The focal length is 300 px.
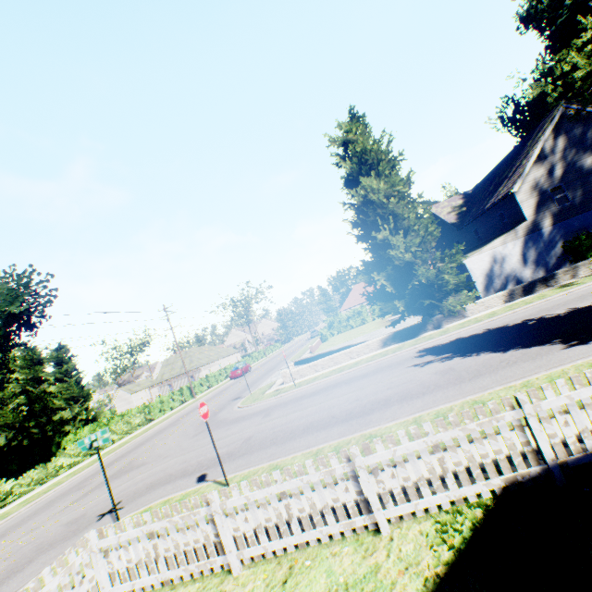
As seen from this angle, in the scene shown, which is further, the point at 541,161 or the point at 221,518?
the point at 541,161

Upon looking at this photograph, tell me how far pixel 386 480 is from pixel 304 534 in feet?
5.88

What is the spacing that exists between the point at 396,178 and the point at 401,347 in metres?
10.5

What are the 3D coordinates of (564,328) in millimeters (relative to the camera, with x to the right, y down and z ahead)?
(9128, 1115, 10055)

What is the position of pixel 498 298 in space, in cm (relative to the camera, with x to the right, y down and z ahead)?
(1245, 14, 1823)

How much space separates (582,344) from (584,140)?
2158 cm

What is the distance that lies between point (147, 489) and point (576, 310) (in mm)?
17348

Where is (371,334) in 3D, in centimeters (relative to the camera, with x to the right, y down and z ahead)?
(781, 398, 3067)

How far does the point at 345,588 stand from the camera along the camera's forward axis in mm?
3799

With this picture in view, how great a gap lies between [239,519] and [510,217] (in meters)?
26.8

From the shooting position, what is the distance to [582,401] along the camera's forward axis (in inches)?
162

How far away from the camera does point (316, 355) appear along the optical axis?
3088 centimetres

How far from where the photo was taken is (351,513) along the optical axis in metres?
4.57

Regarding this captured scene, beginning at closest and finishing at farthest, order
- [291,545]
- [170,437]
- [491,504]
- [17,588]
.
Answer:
[491,504] < [291,545] < [17,588] < [170,437]

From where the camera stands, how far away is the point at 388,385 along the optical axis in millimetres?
11453

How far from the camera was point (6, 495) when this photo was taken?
16.6 m

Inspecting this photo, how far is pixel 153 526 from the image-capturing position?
16.7ft

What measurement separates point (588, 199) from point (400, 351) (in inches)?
717

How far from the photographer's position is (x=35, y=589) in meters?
4.36

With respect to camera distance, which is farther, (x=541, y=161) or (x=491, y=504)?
(x=541, y=161)

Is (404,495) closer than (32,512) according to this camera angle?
Yes

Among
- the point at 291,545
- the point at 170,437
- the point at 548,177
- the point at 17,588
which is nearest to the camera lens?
the point at 291,545

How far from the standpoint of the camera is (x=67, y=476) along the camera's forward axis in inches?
703
